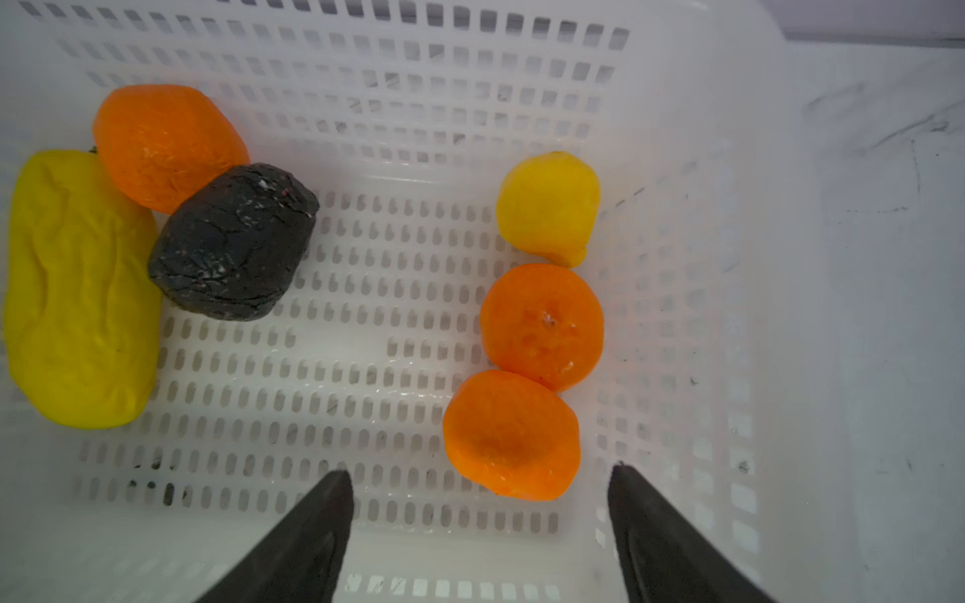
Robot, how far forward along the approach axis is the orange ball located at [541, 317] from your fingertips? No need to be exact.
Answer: 7 centimetres or so.
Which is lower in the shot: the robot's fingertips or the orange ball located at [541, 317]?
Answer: The robot's fingertips are lower in the shot.
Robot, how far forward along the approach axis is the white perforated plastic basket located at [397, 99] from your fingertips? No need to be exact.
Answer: 13 centimetres or so.
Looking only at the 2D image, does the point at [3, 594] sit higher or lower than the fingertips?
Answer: The point at [3, 594] is lower in the 2D image.
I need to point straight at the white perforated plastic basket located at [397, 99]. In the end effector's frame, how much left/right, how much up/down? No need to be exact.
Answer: Move 4 centimetres left and 9 centimetres up.
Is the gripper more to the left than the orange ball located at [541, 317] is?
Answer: yes
